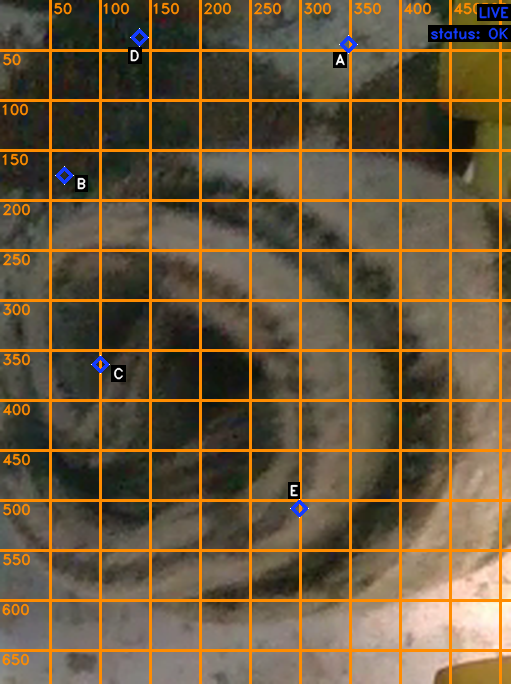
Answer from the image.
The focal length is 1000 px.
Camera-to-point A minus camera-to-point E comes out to 3.8 centimetres.
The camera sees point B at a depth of 8.4 centimetres.
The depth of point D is 9.3 centimetres.
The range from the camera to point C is 7.8 centimetres.
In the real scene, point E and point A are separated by 5.8 centimetres, point to point.
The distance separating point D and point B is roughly 1.8 centimetres.
